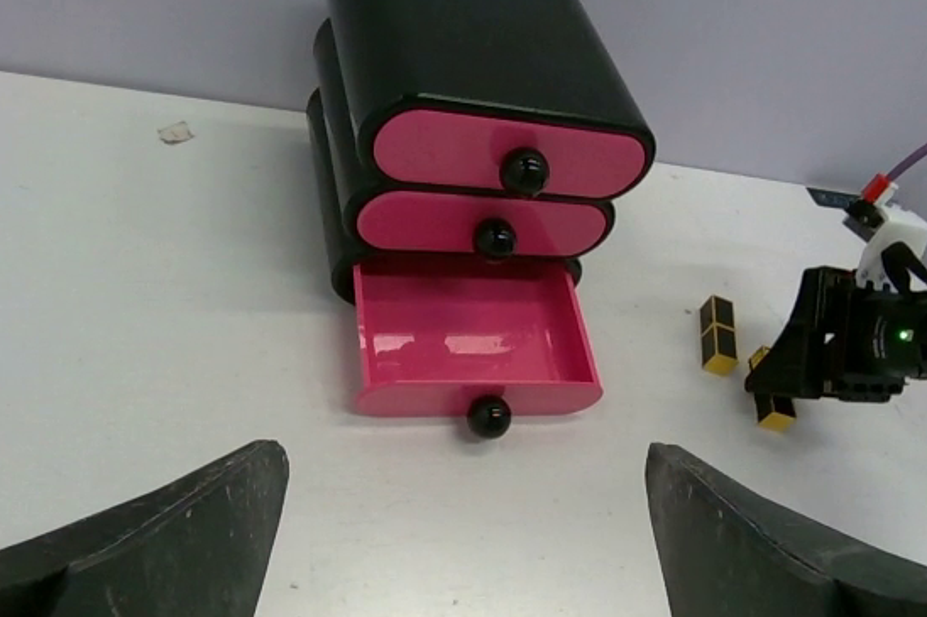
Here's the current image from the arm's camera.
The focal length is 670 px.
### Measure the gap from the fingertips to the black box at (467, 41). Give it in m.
Approx. 0.34 meters.

